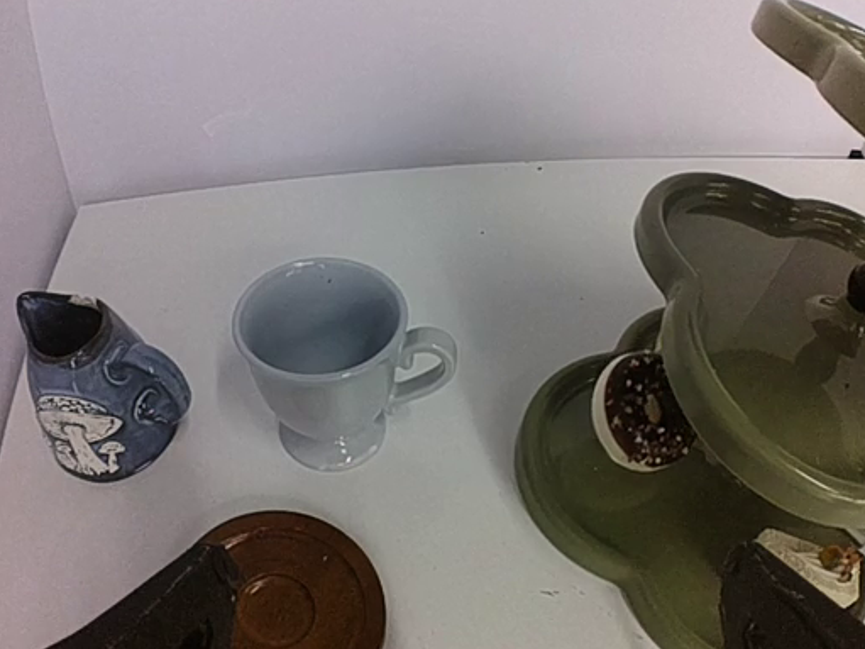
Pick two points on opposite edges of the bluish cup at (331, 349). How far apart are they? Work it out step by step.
Real size ≈ 8.9 cm
Edges: (271, 409), (397, 286)
Apparent size = √((397 - 271)² + (409 - 286)²) = 176 px
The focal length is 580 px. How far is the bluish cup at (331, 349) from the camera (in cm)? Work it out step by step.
Depth = focal length × real size / apparent size = 580 × 8.9 / 176 = 29.3 cm
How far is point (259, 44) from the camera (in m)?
0.466
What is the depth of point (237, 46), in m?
0.460
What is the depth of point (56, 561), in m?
0.233
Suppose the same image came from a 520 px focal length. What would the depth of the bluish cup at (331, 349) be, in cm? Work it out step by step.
Depth = focal length × real size / apparent size = 520 × 8.9 / 176 = 26.3 cm
